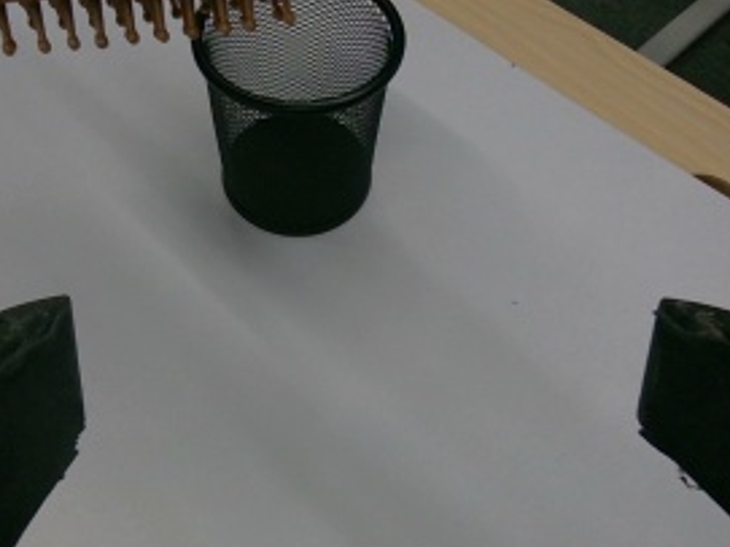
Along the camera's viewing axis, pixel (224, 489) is 25 centimeters out.
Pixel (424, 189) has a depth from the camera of 33 centimeters.
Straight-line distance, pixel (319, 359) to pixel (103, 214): 14 centimeters.
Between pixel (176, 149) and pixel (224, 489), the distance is 19 centimeters.
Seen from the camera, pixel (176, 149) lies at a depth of 33 centimeters.
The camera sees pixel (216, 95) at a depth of 24 centimeters.
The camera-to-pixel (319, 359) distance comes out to 28 centimeters.
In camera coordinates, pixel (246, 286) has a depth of 29 centimeters.
